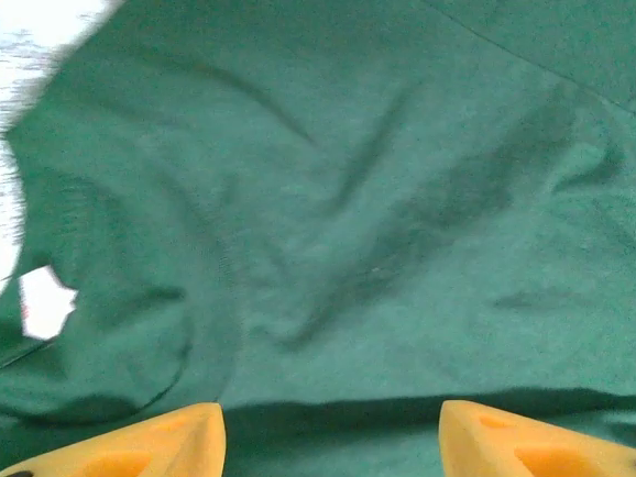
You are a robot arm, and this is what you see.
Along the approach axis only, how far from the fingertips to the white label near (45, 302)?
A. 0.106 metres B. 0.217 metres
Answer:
A
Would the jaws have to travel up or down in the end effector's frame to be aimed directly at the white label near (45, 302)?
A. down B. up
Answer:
A
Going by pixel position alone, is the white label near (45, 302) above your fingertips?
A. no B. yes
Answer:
B
